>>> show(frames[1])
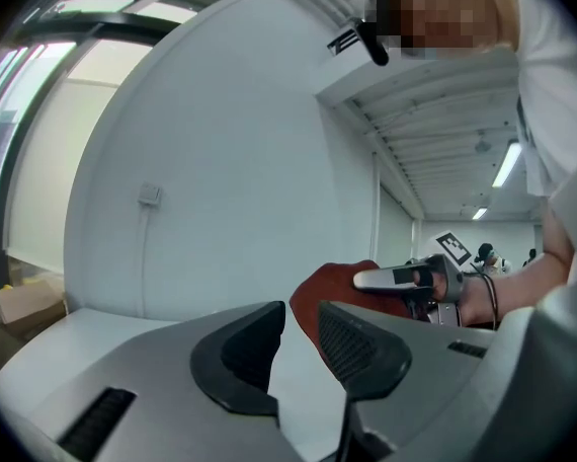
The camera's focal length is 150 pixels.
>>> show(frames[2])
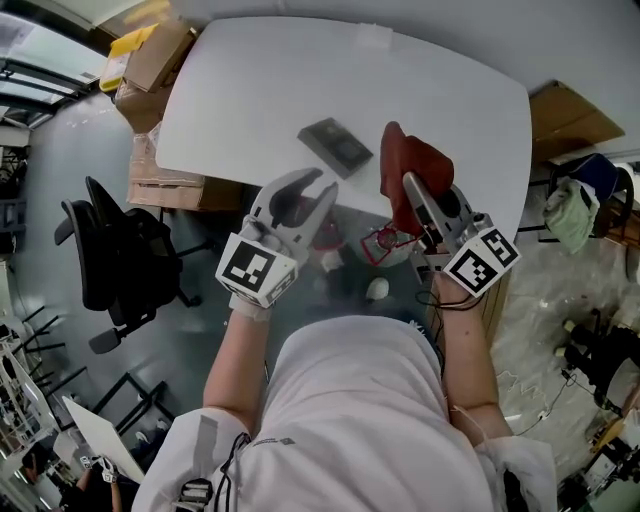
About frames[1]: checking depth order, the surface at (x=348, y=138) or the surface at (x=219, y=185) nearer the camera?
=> the surface at (x=219, y=185)
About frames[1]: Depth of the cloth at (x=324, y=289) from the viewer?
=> approx. 0.19 metres
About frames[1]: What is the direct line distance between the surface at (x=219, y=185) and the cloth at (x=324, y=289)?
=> approx. 0.67 metres
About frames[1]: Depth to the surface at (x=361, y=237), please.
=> approx. 1.46 metres
